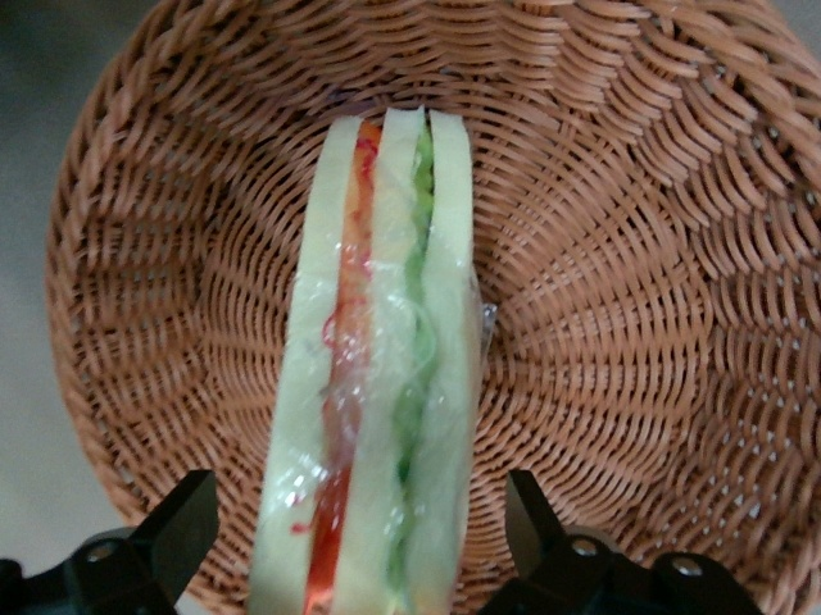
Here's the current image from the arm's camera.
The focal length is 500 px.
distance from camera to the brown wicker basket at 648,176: 6.9 in
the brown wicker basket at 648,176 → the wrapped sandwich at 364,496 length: 5.6 in
